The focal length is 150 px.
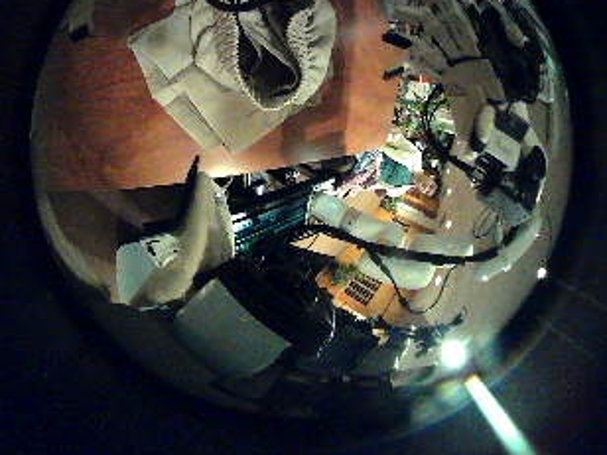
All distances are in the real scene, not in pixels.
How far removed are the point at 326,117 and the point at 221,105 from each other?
239mm

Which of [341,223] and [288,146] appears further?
[341,223]

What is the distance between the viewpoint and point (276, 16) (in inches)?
1.44

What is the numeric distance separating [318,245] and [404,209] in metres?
4.926

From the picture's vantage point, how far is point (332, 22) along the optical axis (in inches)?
1.92

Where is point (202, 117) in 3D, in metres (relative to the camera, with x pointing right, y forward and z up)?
(-0.109, 0.104, 0.099)

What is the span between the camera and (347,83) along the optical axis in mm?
233

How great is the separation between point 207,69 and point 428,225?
7242mm

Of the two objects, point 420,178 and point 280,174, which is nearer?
point 280,174

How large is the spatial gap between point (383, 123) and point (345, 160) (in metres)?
0.330

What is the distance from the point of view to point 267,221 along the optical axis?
16.73 inches

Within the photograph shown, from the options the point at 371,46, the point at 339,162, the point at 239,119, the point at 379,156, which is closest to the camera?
the point at 239,119

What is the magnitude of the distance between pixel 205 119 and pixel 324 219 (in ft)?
1.537

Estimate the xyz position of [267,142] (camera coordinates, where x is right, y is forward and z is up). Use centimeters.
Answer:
(-6.1, 21.0, 13.1)

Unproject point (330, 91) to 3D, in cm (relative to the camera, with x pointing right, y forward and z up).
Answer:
(6.1, 21.8, 27.3)

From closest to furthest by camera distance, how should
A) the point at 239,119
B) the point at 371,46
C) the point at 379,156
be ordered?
the point at 239,119 < the point at 371,46 < the point at 379,156

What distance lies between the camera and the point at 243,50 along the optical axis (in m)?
0.072

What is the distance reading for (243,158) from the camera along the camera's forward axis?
201mm

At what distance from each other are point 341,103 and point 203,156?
33.0cm

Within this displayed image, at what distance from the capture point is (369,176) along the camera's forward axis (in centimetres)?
103.7

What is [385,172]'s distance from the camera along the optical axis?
1.133 m

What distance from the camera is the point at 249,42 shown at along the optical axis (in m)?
0.066
